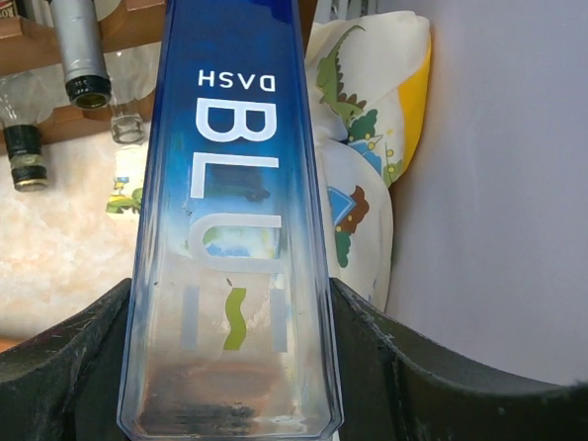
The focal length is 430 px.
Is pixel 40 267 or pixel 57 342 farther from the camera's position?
pixel 40 267

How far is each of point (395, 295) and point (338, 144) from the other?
0.406 feet

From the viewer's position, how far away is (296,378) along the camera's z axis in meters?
0.113

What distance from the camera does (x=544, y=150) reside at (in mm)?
205

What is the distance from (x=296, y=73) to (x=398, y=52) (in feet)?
0.620

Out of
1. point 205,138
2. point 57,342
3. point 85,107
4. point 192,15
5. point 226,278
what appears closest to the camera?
point 57,342

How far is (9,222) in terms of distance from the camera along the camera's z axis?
1.234 ft

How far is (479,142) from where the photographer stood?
0.261 metres

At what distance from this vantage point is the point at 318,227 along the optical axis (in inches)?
5.45

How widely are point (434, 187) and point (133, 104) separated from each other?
0.265 metres

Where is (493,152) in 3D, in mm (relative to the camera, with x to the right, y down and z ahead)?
(107, -37, 245)

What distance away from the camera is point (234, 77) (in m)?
0.161

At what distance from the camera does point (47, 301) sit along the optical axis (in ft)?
1.192

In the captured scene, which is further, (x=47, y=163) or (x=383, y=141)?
(x=47, y=163)

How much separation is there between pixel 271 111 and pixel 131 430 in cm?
11.2

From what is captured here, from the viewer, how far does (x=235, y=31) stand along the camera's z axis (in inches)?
6.84

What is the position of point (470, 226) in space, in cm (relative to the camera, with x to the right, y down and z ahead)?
(9.9, 0.4, 25.3)

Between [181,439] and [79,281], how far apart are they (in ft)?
1.049

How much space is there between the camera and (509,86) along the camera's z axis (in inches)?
9.45

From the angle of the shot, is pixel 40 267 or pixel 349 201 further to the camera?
pixel 40 267

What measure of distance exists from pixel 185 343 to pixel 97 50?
23.6cm

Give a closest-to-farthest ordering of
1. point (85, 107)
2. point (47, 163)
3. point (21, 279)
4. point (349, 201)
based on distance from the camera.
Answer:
point (85, 107) → point (349, 201) → point (21, 279) → point (47, 163)

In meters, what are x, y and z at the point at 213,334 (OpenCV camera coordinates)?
(-0.022, 0.031, 0.113)
